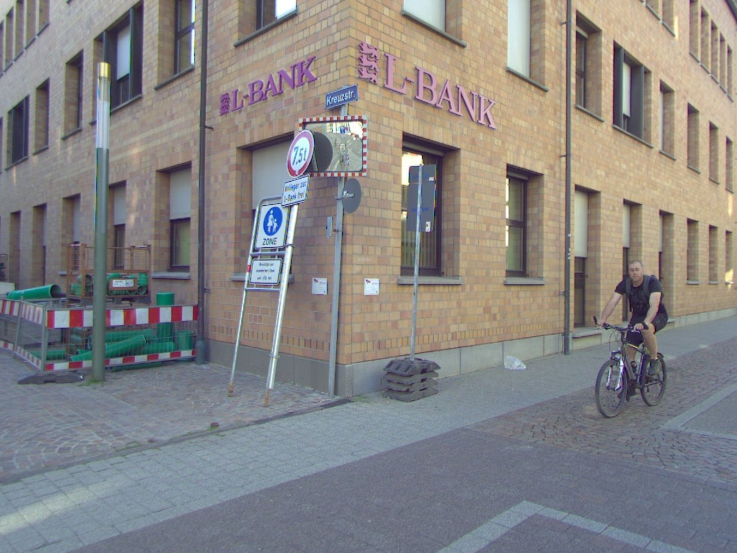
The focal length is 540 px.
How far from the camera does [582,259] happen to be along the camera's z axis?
1355 cm

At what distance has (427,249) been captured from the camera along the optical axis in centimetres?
923

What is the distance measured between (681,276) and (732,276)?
8.84m

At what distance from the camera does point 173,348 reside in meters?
8.87

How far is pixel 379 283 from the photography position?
7482 millimetres

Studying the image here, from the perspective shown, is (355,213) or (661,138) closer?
(355,213)

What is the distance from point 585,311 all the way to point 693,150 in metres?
10.4

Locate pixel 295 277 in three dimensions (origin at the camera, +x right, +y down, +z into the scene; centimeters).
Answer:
(-103, 1, 755)

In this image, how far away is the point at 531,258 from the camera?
11.2m

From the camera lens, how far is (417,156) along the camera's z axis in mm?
9007

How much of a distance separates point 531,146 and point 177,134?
687cm

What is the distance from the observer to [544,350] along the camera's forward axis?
11.2 m

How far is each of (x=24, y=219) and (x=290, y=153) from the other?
14.8 metres

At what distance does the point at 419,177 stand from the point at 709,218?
19.1 m

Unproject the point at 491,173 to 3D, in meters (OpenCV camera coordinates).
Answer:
(2.16, -1.74, 9.60)

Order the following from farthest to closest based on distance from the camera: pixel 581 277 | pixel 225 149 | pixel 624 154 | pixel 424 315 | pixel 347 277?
pixel 624 154 > pixel 581 277 > pixel 225 149 > pixel 424 315 > pixel 347 277

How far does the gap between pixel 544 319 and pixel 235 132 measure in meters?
7.03

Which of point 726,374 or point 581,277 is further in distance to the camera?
point 581,277

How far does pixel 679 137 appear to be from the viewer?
18.6 meters

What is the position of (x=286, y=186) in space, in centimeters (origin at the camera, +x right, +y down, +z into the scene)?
(-105, -109, 669)

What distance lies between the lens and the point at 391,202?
763 centimetres

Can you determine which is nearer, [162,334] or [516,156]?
[162,334]

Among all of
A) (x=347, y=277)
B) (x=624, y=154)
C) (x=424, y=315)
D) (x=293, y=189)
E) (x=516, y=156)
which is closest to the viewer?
(x=293, y=189)
